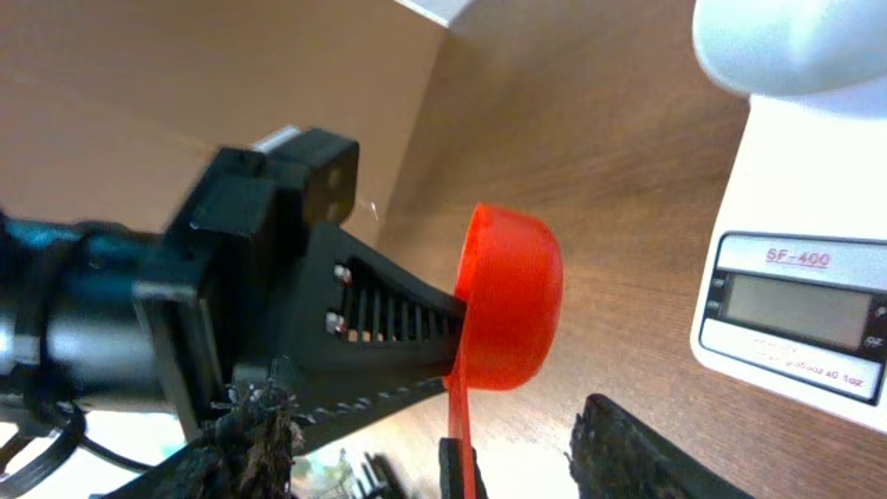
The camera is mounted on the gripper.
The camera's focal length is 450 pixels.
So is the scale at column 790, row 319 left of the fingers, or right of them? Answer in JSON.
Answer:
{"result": "right"}
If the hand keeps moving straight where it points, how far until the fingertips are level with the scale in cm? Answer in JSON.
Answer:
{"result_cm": 7.9}
